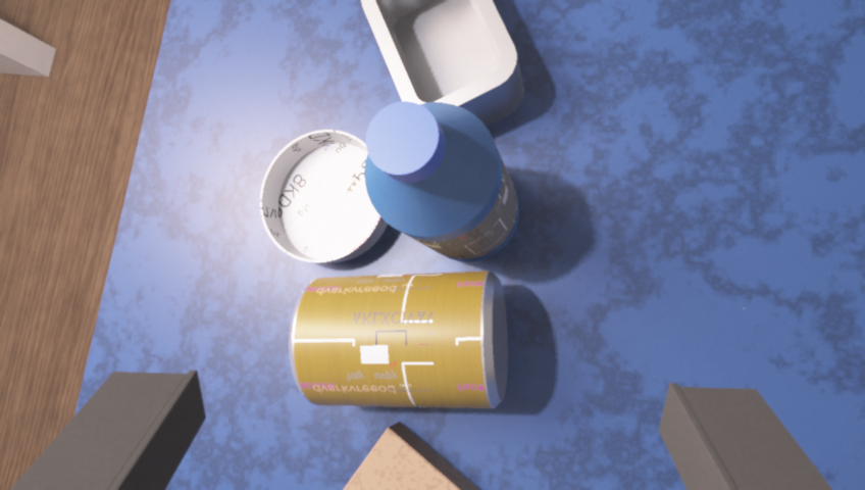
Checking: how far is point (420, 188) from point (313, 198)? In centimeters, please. 16.5
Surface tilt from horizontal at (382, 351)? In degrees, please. 9
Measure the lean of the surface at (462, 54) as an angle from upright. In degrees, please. 90
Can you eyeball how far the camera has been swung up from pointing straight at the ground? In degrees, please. 16
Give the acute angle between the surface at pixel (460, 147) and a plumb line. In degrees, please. 34
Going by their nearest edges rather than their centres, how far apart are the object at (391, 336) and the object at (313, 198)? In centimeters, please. 1.4
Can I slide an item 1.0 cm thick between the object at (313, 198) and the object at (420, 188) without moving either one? yes
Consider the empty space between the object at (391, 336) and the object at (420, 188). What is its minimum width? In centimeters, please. 1.0
